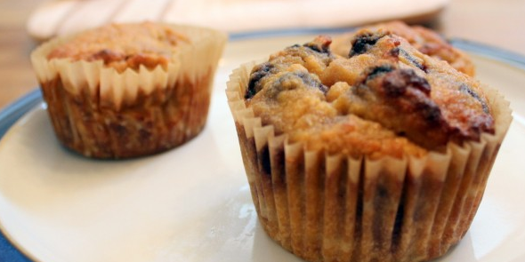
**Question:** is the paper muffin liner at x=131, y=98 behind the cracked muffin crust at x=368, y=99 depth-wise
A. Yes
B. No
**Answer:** A

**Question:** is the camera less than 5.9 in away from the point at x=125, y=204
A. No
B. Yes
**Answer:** A

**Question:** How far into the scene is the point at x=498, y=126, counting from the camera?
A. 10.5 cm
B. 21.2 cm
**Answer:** B

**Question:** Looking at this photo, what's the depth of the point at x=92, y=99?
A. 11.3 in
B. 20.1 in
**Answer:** A

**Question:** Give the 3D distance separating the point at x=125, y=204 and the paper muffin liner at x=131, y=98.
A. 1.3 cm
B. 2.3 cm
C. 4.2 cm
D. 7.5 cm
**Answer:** C

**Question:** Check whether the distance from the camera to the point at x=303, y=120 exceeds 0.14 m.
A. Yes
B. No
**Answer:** A

